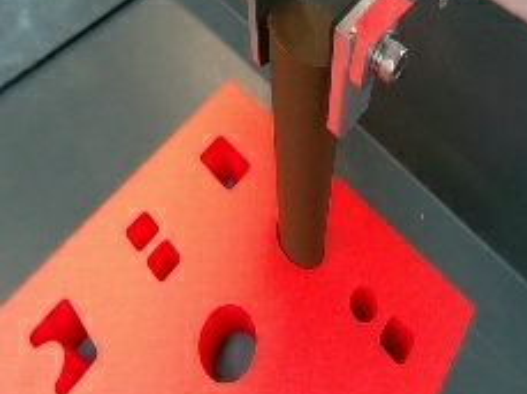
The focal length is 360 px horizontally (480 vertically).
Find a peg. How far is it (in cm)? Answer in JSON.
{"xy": [300, 130], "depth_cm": 15.4}
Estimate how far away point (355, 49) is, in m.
0.11
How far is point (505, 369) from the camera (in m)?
0.26
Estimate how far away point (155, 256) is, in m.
0.25
